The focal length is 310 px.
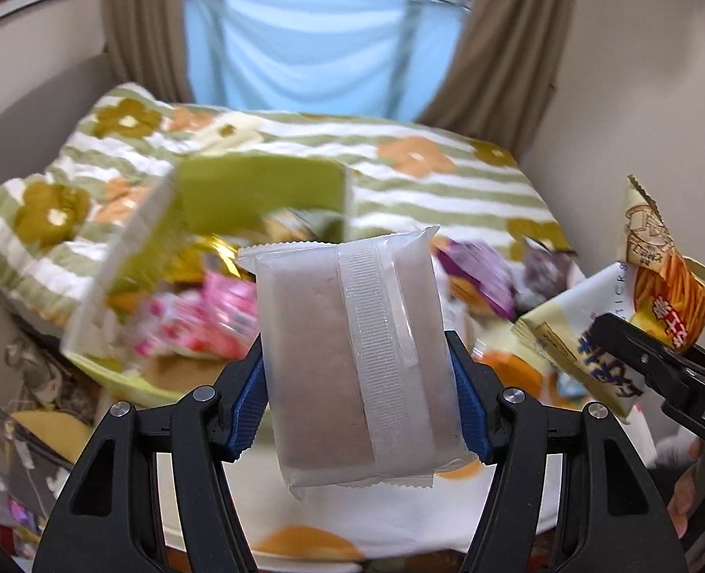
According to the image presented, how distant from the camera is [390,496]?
24.9 centimetres

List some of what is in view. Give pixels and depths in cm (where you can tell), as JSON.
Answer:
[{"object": "green-striped flowered cover", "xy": [410, 186], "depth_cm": 88.2}, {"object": "open green carton", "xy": [211, 226], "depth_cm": 41.0}, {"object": "clear-wrapped brownish cake packet", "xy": [351, 361]}]

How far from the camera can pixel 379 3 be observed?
2.982 ft

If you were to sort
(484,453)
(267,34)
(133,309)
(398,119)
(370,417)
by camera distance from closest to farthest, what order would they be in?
(484,453) → (370,417) → (133,309) → (267,34) → (398,119)

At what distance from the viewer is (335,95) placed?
128.1cm

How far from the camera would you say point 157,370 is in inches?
11.35

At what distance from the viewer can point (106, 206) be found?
2.119 feet

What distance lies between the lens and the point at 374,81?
1.23 meters

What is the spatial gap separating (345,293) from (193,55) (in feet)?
5.31

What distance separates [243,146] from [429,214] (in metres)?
0.66

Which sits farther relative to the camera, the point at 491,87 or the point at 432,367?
the point at 491,87

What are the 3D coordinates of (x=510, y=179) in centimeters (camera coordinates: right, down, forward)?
(59.0, -38.7, 98.7)

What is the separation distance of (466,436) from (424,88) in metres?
1.58

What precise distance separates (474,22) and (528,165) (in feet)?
2.31

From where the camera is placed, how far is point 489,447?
0.209 feet

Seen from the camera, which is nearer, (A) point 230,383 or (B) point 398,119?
(A) point 230,383

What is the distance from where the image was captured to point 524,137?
3.778 ft

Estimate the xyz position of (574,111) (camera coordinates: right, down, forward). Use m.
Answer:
(0.887, -0.670, 0.825)
